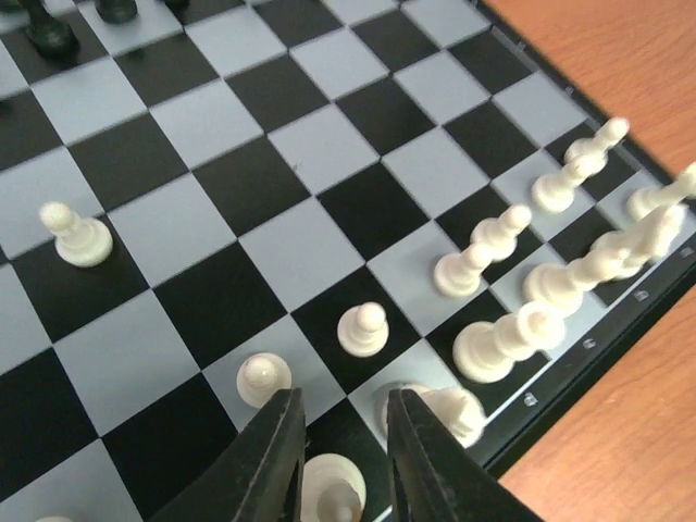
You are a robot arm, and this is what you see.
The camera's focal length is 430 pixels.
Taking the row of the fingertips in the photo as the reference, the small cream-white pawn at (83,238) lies above it.
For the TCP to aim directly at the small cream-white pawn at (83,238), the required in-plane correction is 8.1 cm to the left and 2.4 cm up.
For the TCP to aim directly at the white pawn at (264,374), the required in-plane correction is 2.1 cm to the left and 0.0 cm up.
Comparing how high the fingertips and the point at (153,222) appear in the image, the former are lower.
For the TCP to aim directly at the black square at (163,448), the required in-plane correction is 5.1 cm to the left and 2.6 cm down.
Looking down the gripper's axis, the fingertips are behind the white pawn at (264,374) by 1.4 cm.
